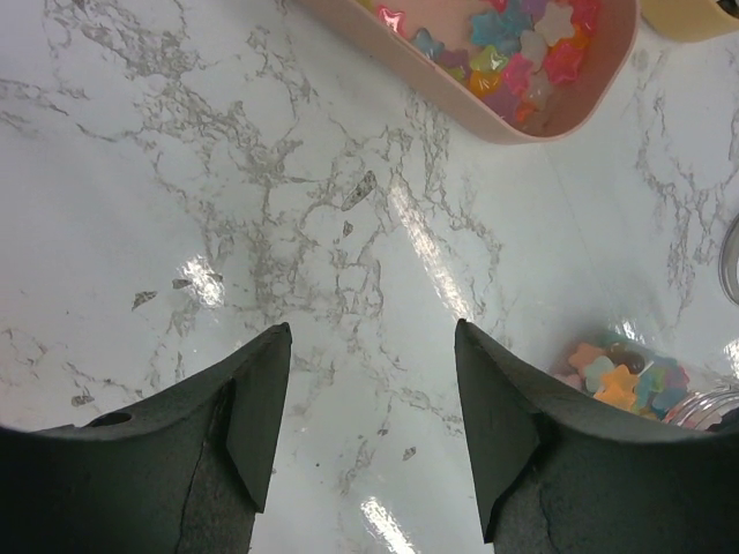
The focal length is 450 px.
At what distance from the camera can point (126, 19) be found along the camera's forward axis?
20.6 cm

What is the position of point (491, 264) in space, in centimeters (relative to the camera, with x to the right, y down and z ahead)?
(7.1, -0.8, 27.8)

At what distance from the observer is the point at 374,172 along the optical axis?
24.9 cm

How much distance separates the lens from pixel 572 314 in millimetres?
301

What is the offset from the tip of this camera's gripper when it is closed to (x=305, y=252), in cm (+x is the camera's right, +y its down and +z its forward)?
(-3.7, -3.3, 9.8)

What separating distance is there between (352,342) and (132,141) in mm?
154

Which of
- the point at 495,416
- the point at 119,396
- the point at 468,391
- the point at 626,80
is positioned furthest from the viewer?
the point at 626,80

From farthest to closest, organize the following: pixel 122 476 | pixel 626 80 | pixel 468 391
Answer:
pixel 626 80 > pixel 468 391 > pixel 122 476

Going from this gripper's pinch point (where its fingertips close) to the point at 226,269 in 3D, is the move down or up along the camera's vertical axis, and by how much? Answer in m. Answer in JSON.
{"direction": "up", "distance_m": 0.023}

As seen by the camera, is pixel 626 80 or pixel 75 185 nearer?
pixel 75 185

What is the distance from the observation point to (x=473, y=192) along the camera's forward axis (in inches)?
10.47

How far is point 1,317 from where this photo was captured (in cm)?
21.7

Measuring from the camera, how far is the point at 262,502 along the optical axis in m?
0.114

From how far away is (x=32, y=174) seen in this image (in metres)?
0.208

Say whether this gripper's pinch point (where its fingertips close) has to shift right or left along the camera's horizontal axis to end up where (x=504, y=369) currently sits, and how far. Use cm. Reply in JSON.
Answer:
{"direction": "right", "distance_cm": 3.0}

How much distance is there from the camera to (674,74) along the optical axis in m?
0.284

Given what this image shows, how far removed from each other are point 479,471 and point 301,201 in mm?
169

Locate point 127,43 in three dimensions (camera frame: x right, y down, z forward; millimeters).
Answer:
(-115, -109, 208)

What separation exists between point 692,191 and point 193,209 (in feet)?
1.047

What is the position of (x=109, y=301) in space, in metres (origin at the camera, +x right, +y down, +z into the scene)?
(-0.135, 0.012, 0.227)

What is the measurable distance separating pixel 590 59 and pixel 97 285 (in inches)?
11.27

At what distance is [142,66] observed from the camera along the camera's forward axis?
0.692 ft

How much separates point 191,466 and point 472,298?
22.8cm

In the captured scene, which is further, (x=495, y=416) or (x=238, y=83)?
(x=238, y=83)

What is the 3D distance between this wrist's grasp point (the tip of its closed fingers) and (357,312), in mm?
113

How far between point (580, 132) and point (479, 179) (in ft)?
0.238

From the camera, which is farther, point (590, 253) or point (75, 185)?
point (590, 253)
